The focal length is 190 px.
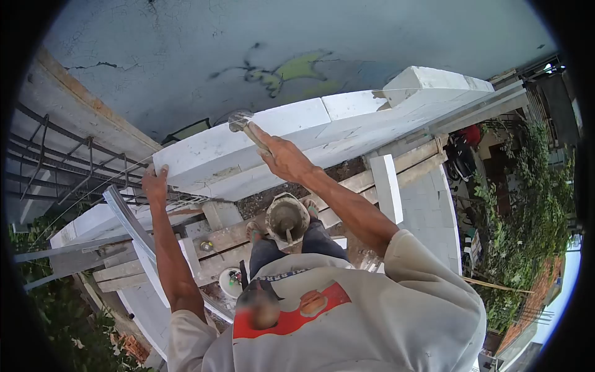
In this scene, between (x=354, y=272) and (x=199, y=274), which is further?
(x=199, y=274)

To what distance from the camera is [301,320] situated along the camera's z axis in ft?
0.762

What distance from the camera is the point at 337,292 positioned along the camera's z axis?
267mm

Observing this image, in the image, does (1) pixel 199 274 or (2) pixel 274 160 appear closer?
(2) pixel 274 160

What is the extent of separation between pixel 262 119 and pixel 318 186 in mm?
298

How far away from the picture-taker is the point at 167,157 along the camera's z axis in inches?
19.17

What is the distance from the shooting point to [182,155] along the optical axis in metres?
0.500

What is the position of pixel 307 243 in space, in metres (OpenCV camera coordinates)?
(0.040, 0.249, 0.782)

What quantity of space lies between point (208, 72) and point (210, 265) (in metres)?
1.409

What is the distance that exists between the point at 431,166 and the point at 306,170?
2.276 m

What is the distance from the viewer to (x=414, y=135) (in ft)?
7.313

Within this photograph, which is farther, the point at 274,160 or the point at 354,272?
the point at 274,160

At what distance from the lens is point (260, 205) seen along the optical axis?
9.721 feet

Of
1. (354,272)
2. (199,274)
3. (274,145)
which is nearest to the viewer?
(354,272)

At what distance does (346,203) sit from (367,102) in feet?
1.619

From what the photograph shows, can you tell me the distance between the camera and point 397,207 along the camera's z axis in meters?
1.457

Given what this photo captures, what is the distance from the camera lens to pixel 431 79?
532 millimetres

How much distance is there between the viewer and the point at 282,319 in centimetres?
24.3

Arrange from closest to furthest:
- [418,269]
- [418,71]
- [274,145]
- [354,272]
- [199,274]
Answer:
[418,269] → [354,272] → [274,145] → [418,71] → [199,274]

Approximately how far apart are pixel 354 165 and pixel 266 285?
3.592 metres

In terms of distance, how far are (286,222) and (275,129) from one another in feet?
2.927

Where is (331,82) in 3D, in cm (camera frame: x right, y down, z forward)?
(36.3, -112.4, 187.1)

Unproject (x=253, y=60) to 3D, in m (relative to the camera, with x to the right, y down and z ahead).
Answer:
(-0.323, -0.895, 1.135)
